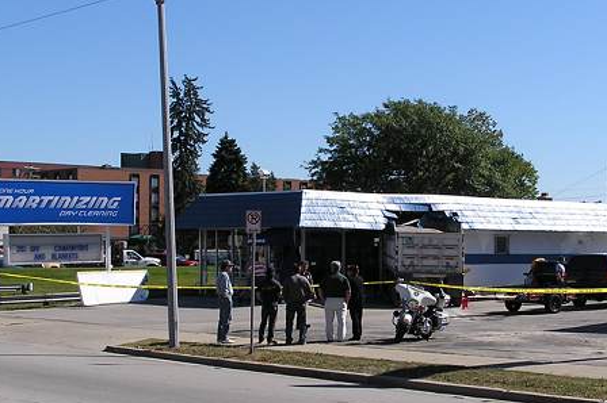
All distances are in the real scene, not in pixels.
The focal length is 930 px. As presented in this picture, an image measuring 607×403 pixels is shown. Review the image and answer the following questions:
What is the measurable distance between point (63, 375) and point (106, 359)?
10.5ft

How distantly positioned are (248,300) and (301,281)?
14.1m

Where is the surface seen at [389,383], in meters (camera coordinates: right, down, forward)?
(1.46, 3.09, 15.72)

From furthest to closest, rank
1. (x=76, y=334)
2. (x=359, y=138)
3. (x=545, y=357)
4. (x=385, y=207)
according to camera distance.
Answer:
1. (x=359, y=138)
2. (x=385, y=207)
3. (x=76, y=334)
4. (x=545, y=357)

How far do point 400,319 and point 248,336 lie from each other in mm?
4347

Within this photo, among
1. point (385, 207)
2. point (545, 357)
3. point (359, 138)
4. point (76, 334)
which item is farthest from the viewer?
point (359, 138)

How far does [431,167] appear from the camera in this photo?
245 ft

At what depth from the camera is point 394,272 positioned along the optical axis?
34.6 metres

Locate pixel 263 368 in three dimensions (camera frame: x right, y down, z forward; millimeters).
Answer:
(-768, 3215, 17911)

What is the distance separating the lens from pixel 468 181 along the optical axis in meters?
75.1

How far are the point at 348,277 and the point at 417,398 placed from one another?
28.1 ft

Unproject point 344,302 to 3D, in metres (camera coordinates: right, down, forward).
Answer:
(0.97, 2.37, 21.88)

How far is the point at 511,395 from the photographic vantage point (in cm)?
1408

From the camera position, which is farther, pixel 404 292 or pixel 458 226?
pixel 458 226

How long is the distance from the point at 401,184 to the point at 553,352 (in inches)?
2232

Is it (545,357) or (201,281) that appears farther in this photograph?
(201,281)

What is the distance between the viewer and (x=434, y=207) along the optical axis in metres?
37.5

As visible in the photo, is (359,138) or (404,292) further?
(359,138)

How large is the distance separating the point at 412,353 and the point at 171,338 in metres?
5.45

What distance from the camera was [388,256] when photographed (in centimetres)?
3575

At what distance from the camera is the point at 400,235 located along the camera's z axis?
33.9 meters

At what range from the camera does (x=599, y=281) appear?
1285 inches

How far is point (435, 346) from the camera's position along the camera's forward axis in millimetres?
20643
